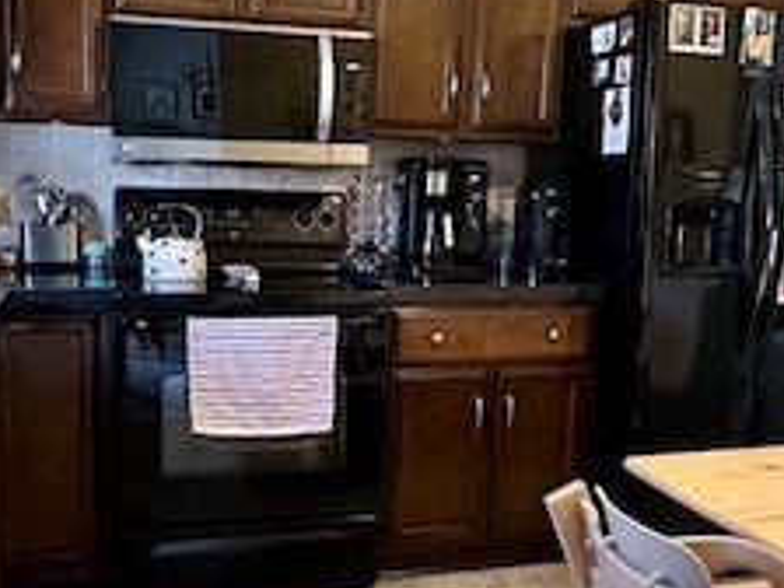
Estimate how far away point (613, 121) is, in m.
2.910
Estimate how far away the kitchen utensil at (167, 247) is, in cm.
276.8
